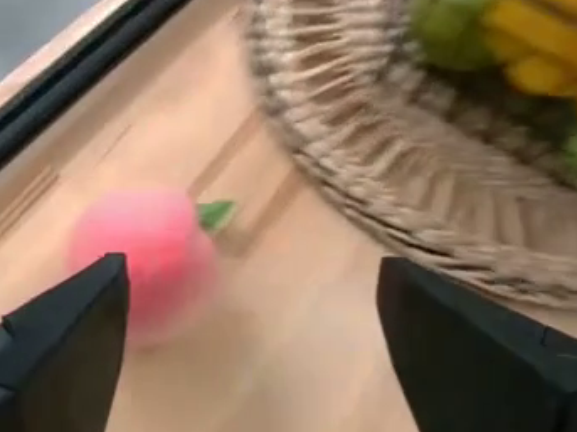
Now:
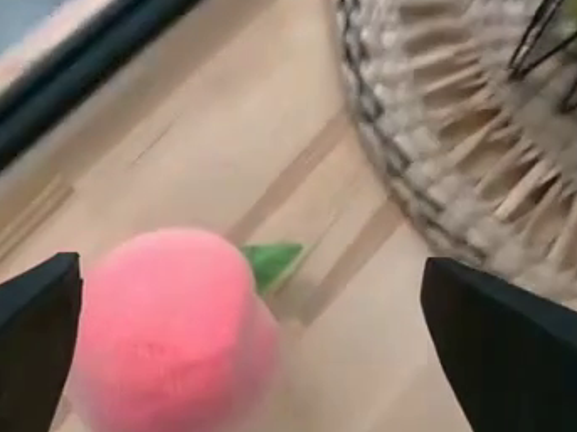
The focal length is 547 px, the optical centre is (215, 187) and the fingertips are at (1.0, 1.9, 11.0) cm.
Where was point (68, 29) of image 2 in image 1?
[53, 57]
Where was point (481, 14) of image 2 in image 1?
[351, 39]
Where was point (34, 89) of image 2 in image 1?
[28, 103]
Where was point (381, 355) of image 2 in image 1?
[296, 278]
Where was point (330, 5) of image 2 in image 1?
[244, 36]
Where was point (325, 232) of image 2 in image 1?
[250, 193]
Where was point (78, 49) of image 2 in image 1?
[61, 71]
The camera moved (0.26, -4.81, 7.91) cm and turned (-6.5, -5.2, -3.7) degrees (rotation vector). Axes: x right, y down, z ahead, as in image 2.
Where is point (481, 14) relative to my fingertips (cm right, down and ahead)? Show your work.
Same point in image 1: (351, 39)
Lens distortion: small
With the camera's turn undone = (351, 39) rotated by (6.5, 5.2, 3.7) degrees = (424, -24)
Disparity in x = 424 - 481 = -57 px
Pixels from centre = 424 - 215 = 209 px
Depth = (focal length × move right - pixels from centre × move ahead) / disparity = (547 × 0.26 - 209 × 7.91) / (-57) = (142.22 - 1653.19) / (-57) = -1510.97 / (-57) = 26.5 cm
Right of the camera ≈ 13.1 cm
Down from the camera ≈ -8.5 cm
From the fingertips = (right, down, depth) - fingertips = (13.1, -8.5, 26.5) - (1.0, 1.9, 11.0) = (12.1, -10.4, 15.5) cm
Between the fingers? no
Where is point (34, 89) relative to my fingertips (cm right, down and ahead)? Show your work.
Same point in image 1: (28, 103)
Lens distortion: small
With the camera's turn undone = (28, 103) rotated by (6.5, 5.2, 3.7) degrees = (86, 31)
Disparity in y = 31 - 89 = -58 px
Pixels from centre = 31 - 187 = -156 px
Depth = (focal length × move down - pixels from centre × move ahead) / disparity = (547 × (-4.81) - (-156) × 7.91) / (-58) = (-2631.07 - (-1233.96)) / (-58) = -1397.11 / (-58) = 24.1 cm
Right of the camera = (x - centre x) × depth / focal length = (34 - 215) × 24.1 / 547 = -8.0 cm
Down from the camera = (y - centre y) × depth / focal length = (89 - 187) × 24.1 / 547 = -4.3 cm
From the fingertips = (right, down, depth) - fingertips = (-8.0, -4.3, 24.1) - (1.0, 1.9, 11.0) = (-9.0, -6.2, 13.1) cm
Between the fingers? no
